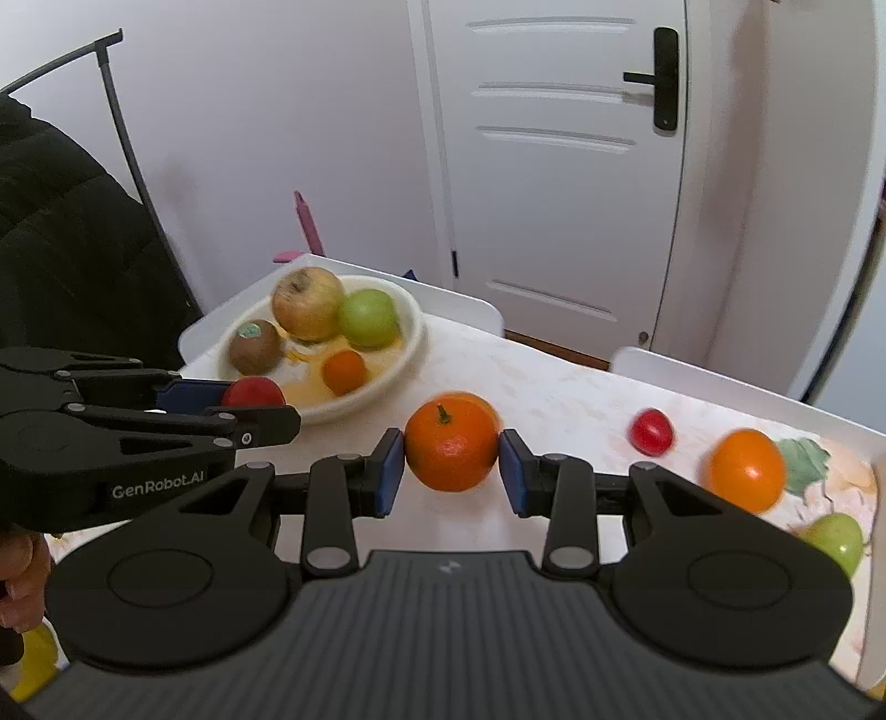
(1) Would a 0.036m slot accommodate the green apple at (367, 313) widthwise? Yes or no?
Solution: No
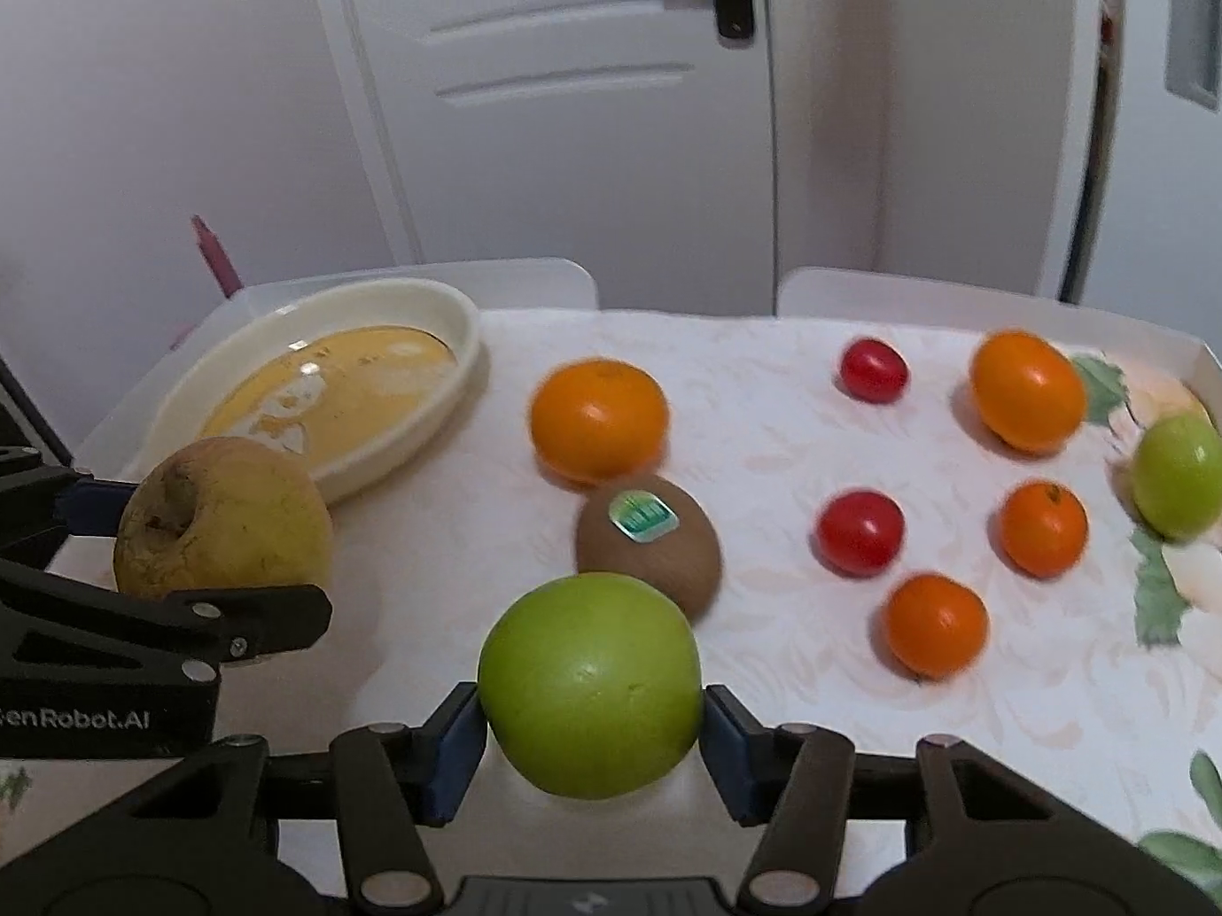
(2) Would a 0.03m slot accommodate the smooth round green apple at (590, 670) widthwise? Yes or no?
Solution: No
